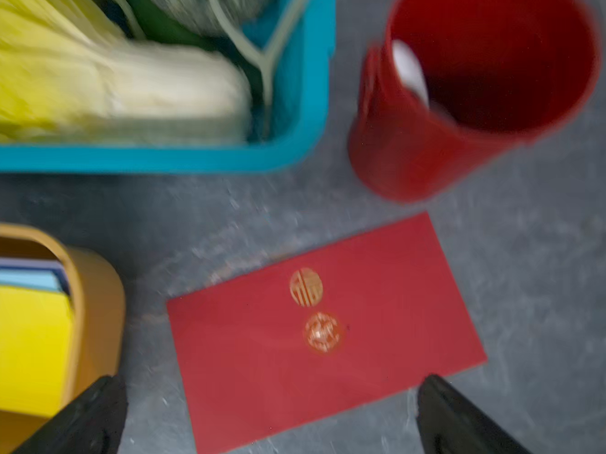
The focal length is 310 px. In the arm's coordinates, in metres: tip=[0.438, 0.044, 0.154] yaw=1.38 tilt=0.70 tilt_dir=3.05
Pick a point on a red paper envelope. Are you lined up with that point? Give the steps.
Red paper envelope: pixel (307, 338)
Where the gripper would land, going straight down: (287, 334)
Offset right in the image ≈ 0.015 m
Offset up in the image ≈ -0.003 m
Image right, in the arm's axes = (cos(yaw), sin(yaw)) = (cos(1.38), sin(1.38)) = (0.190, 0.982)
Image up, in the arm's axes = (-sin(yaw), cos(yaw)) = (-0.982, 0.190)
Move = offset right · image right + offset up · image up = 0.015 · (0.190, 0.982) + (-0.003) · (-0.982, 0.190) = (0.006, 0.014) m
Target = tip + move = (0.438, 0.044) + (0.006, 0.014) = (0.444, 0.058) m
Distance to move = √(0.006² + 0.014²) = 0.015 m
Lined up (within 0.02 m)? 0.015 < 0.02, so yes
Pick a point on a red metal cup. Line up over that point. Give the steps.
Red metal cup: pixel (493, 21)
Where the gripper would land, going straight down: (287, 334)
Offset right in the image ≈ 0.122 m
Offset up in the image ≈ 0.173 m
Image right, in the arm's axes = (cos(yaw), sin(yaw)) = (cos(1.38), sin(1.38)) = (0.190, 0.982)
Image up, in the arm's axes = (-sin(yaw), cos(yaw)) = (-0.982, 0.190)
Move = offset right · image right + offset up · image up = 0.122 · (0.190, 0.982) + 0.173 · (-0.982, 0.190) = (-0.147, 0.153) m
Target = tip + move = (0.438, 0.044) + (-0.147, 0.153) = (0.291, 0.197) m
Distance to move = √((-0.147)² + 0.153²) = 0.212 m
Already lined up (within 0.02 m)? 0.212 ≥ 0.02, so no
